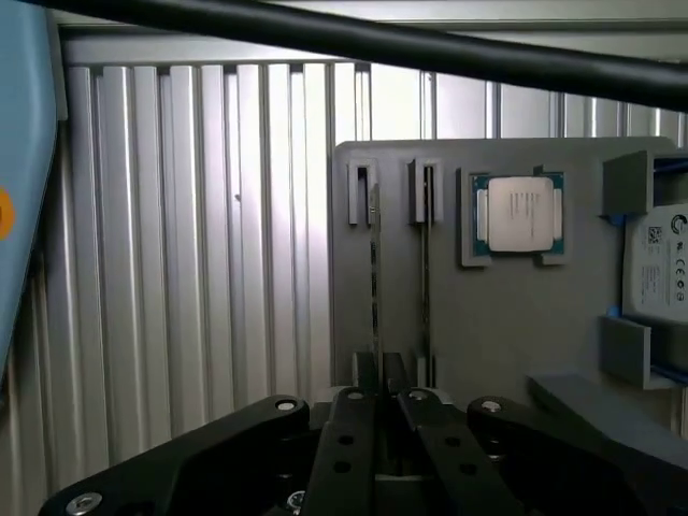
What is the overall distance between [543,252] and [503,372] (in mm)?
76

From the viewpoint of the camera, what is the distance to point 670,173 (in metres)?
0.217

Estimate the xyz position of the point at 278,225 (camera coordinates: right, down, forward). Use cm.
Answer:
(-3.9, -2.3, 26.0)

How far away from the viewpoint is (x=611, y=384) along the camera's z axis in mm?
258

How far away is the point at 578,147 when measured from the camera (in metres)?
0.251

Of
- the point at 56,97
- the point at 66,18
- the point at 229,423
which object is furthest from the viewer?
the point at 66,18

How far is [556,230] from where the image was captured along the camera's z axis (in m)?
0.241

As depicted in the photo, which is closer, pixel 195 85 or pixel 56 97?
pixel 56 97

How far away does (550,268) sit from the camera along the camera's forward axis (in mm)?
255

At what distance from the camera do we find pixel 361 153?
251 mm

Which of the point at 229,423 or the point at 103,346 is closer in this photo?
the point at 229,423

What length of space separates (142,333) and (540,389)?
9.52 inches

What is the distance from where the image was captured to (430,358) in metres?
0.242

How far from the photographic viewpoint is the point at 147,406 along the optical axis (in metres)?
0.264

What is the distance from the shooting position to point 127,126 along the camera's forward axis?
10.04 inches

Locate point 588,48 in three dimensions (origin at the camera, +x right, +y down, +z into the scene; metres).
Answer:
(0.151, -0.131, 0.257)

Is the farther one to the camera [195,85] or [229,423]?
[195,85]

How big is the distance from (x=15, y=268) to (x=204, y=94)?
0.143 meters

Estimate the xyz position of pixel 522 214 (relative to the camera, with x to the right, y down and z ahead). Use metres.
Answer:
(0.102, -0.028, 0.239)

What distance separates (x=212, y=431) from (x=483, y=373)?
0.659ft

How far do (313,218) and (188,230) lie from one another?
7.7 cm

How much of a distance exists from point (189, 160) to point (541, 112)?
0.217 meters

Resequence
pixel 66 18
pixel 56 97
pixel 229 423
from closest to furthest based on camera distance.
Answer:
pixel 229 423
pixel 56 97
pixel 66 18
